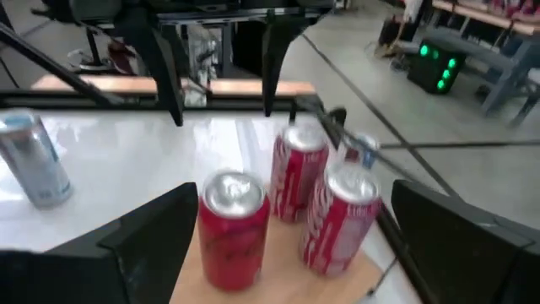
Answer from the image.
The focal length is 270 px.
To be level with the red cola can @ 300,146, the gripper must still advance 7.5 inches.
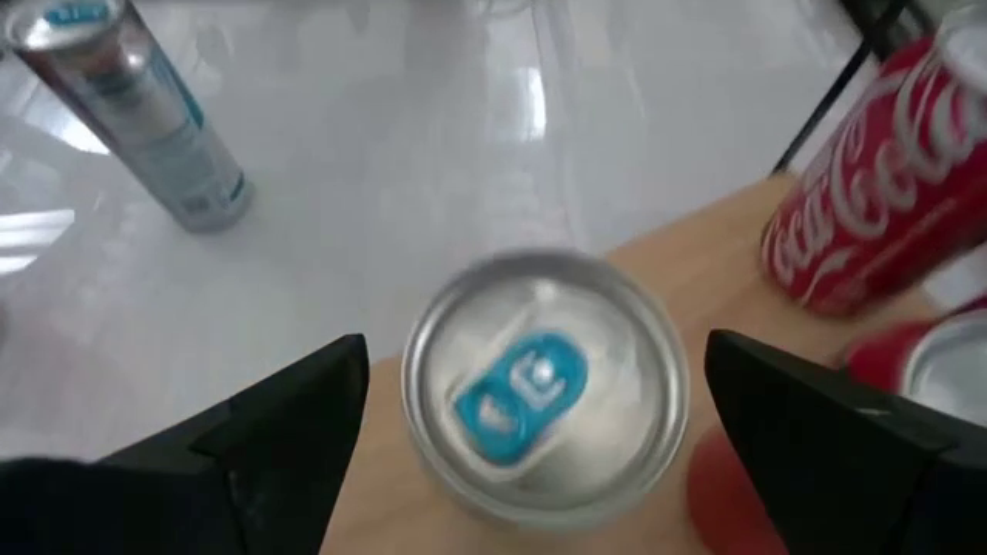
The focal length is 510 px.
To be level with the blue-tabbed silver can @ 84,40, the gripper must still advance 5.6 inches.
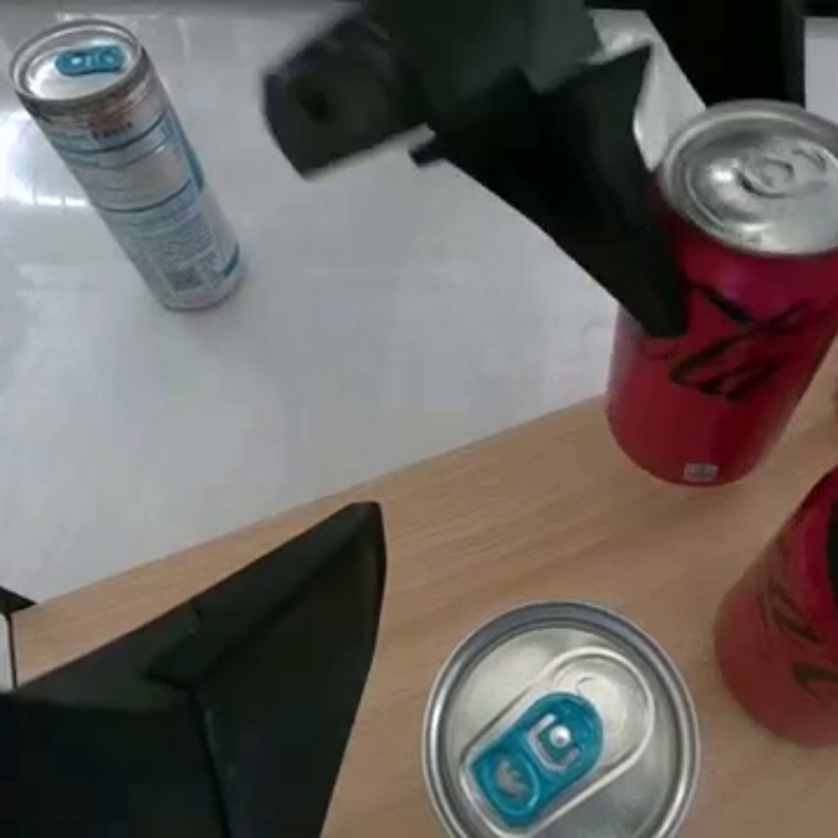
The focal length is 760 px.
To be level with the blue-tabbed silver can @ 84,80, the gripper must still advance 9.1 inches.
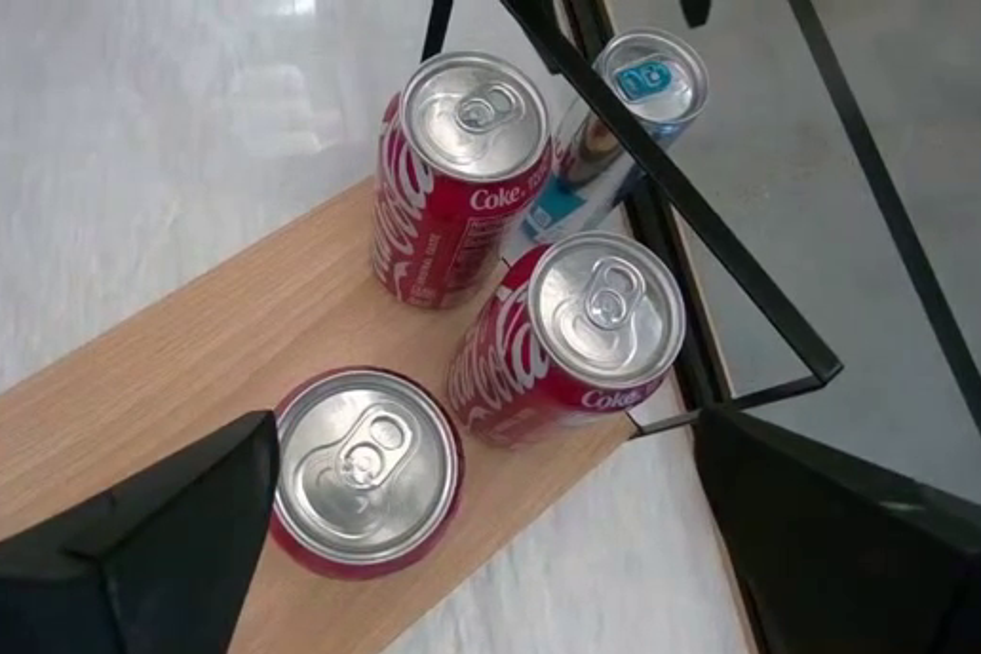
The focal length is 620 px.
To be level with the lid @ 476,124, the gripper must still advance 5.2 inches.
